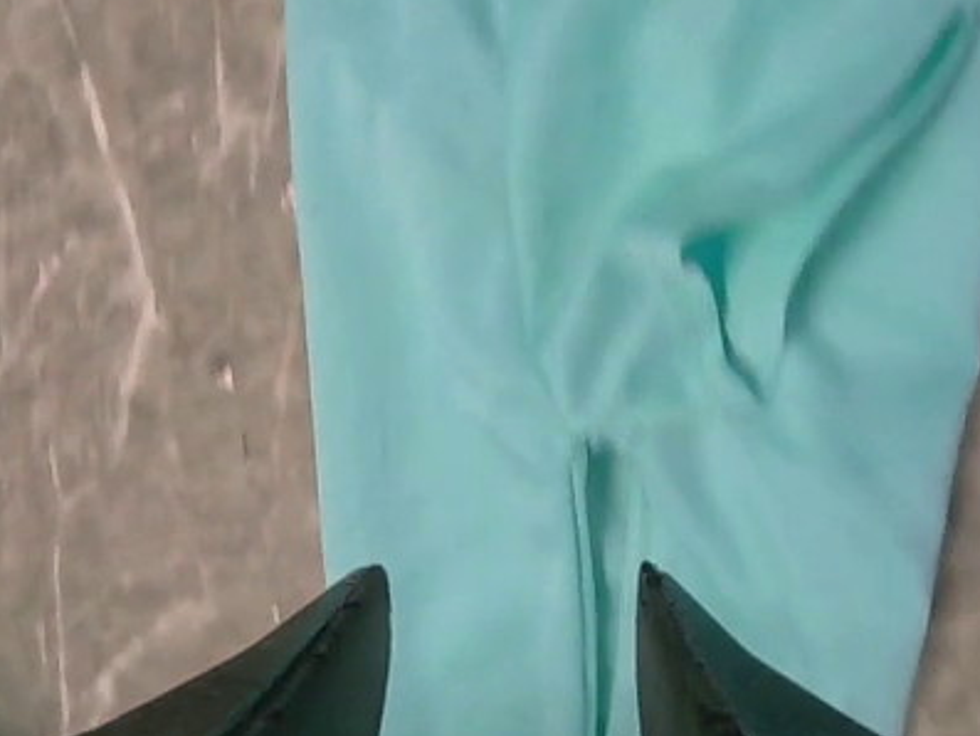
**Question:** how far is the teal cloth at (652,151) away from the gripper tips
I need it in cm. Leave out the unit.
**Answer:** 17.5

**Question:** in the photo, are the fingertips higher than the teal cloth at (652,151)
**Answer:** no

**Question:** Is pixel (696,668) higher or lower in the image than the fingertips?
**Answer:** lower

